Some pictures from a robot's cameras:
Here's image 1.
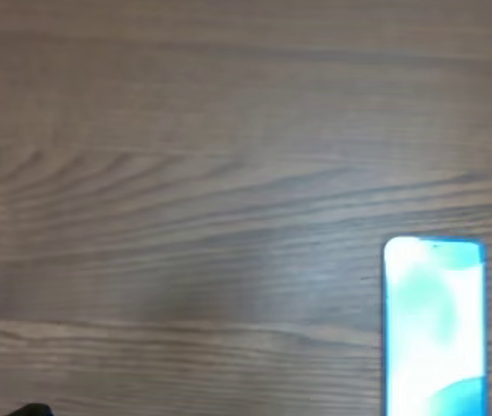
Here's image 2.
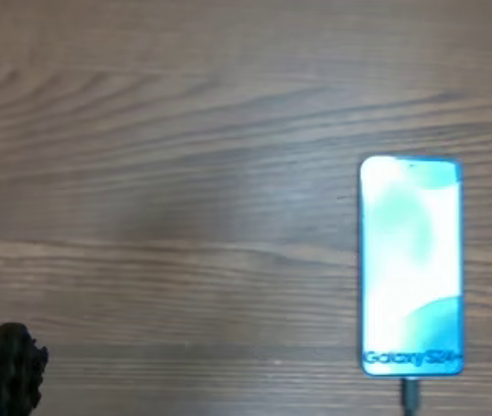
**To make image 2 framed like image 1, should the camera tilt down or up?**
up

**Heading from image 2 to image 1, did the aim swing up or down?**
up

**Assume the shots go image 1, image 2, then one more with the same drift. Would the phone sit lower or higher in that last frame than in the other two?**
higher

